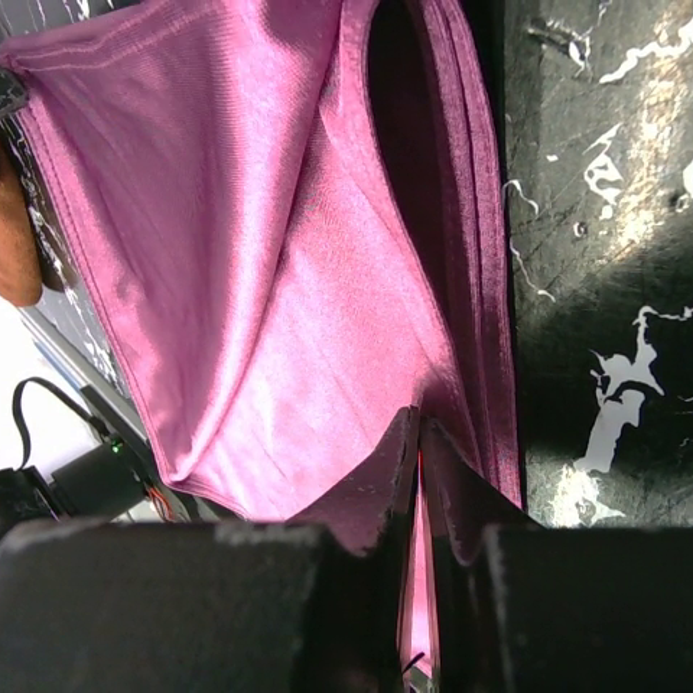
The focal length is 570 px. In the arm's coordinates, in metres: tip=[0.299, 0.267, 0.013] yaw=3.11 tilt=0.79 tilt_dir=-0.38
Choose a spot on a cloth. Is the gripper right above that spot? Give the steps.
Cloth: pixel (270, 169)
Where the gripper would land: (422, 421)
Gap right in the image ≈ -0.036 m
Gap up in the image ≈ 0.062 m
Image right, in the arm's axes = (cos(yaw), sin(yaw)) = (cos(3.11), sin(3.11)) = (-1.000, 0.032)
Image up, in the arm's axes = (-sin(yaw), cos(yaw)) = (-0.032, -1.000)
Move = gap right * image right + gap up * image up = -0.036 * (-1.000, 0.032) + 0.062 * (-0.032, -1.000) = (0.034, -0.063) m
New position = tip + move = (0.299, 0.267) + (0.034, -0.063) = (0.333, 0.204) m
Distance to move = sqrt(0.034^2 + (-0.063)^2) = 0.072 m
Lined up (within 0.02 m)? 0.072 >= 0.02, so no
